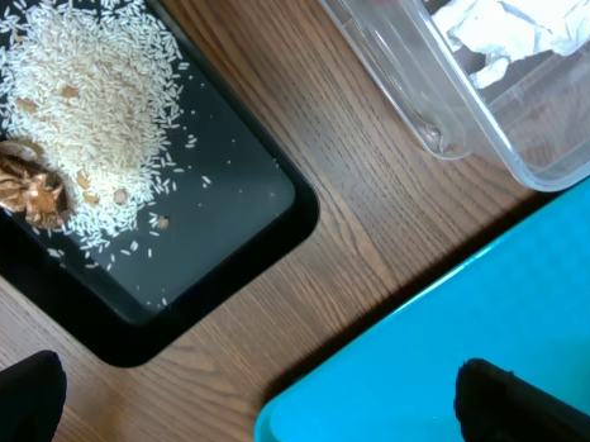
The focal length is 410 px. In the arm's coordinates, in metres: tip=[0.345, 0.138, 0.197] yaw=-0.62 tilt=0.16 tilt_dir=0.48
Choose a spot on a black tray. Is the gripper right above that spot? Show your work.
Black tray: pixel (223, 217)
Spot straight below the gripper: (241, 188)
Error right in the picture ≈ -0.013 m
Error up in the picture ≈ -0.022 m
Picture right, in the arm's axes = (cos(yaw), sin(yaw)) = (cos(-0.62), sin(-0.62)) = (0.814, -0.581)
Picture up, in the arm's axes = (-sin(yaw), cos(yaw)) = (0.581, 0.814)
Move = error right · picture right + error up · picture up = -0.013 · (0.814, -0.581) + (-0.022) · (0.581, 0.814) = (-0.023, -0.010) m
Goal = tip + move = (0.345, 0.138) + (-0.023, -0.010) = (0.322, 0.128) m
Length of the move = √((-0.023)² + (-0.010)²) = 0.025 m
Lined up (within 0.02 m)? 0.025 ≥ 0.02, so no
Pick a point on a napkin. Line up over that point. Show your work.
Napkin: pixel (526, 25)
Spot straight below the gripper: (241, 188)
Error right in the picture ≈ 0.161 m
Error up in the picture ≈ 0.101 m
Picture right, in the arm's axes = (cos(yaw), sin(yaw)) = (cos(-0.62), sin(-0.62)) = (0.814, -0.581)
Picture up, in the arm's axes = (-sin(yaw), cos(yaw)) = (0.581, 0.814)
Move = error right · picture right + error up · picture up = 0.161 · (0.814, -0.581) + 0.101 · (0.581, 0.814) = (0.190, -0.011) m
Goal = tip + move = (0.345, 0.138) + (0.190, -0.011) = (0.535, 0.127) m
Length of the move = √(0.190² + (-0.011)²) = 0.190 m
Already lined up (within 0.02 m)? 0.190 ≥ 0.02, so no
